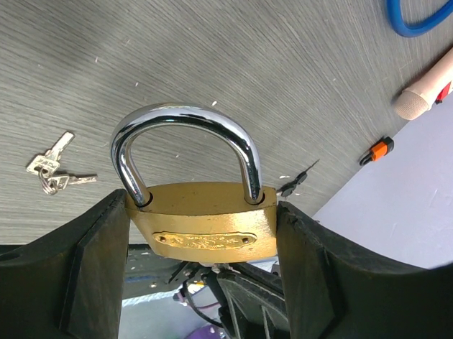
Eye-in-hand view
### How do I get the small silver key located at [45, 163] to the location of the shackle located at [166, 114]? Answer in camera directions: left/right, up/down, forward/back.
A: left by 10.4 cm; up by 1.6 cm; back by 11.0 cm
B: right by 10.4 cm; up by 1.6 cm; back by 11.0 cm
B

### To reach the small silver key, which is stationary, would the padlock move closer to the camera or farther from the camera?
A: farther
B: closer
A

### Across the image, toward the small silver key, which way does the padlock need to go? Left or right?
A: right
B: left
B

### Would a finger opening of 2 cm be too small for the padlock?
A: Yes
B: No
A

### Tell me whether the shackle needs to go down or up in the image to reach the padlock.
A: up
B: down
B

